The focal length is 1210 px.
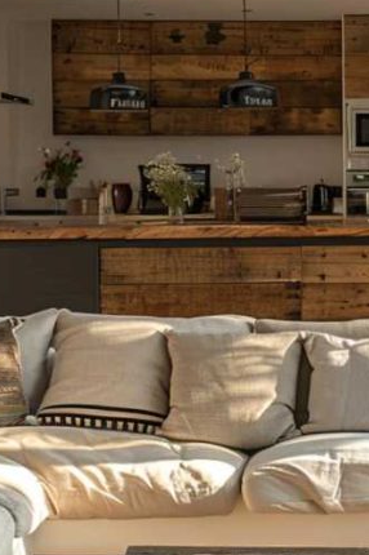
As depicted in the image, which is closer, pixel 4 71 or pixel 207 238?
pixel 207 238

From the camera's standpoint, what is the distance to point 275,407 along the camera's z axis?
14.4ft

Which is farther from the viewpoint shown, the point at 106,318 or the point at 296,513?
the point at 106,318

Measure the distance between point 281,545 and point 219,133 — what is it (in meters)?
6.54

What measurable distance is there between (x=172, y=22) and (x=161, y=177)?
7.14ft

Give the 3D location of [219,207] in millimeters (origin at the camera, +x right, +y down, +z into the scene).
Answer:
(300, -593, 10220)

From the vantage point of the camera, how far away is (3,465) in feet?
13.3

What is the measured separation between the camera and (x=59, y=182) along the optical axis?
407 inches

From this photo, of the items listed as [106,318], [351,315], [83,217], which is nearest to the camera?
[106,318]

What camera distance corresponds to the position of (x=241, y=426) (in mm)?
4334

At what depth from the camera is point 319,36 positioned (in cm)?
1007

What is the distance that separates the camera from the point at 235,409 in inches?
172

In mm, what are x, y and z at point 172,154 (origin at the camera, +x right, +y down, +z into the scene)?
(-106, -1076, 10596)

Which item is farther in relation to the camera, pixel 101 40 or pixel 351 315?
pixel 101 40

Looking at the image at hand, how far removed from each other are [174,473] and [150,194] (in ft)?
21.5

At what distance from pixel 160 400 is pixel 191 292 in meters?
2.98

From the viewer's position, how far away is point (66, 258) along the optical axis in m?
7.49

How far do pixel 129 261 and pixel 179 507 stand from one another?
3.56 meters

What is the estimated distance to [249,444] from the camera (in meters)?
4.34

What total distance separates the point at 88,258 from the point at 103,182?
10.7ft

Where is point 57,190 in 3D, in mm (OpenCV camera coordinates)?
(-1074, -741, 10392)

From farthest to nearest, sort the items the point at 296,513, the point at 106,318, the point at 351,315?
the point at 351,315 > the point at 106,318 > the point at 296,513

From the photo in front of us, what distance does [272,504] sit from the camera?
3962 mm
